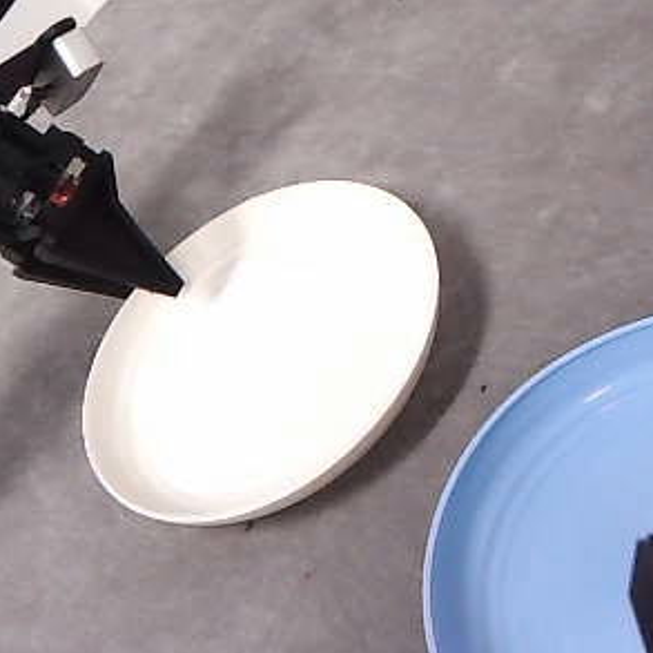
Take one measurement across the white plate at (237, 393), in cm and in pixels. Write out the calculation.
Actual size ≈ 19.4 cm
Edge pixels: (119, 500), (409, 210)
Size in pixels = sqrt((409 - 119)^2 + (500 - 210)^2) = 410 px
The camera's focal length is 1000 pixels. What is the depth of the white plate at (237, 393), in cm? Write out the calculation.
Distance from the camera = focal length * actual size / size in pixels = 1000 * 19.4 / 410 = 47.3 cm
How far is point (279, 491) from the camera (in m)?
0.435
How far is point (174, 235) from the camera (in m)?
0.624
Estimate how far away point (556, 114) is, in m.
0.511
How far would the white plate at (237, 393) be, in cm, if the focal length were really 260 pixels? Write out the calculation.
Distance from the camera = focal length * actual size / size in pixels = 260 * 19.4 / 410 = 12.3 cm
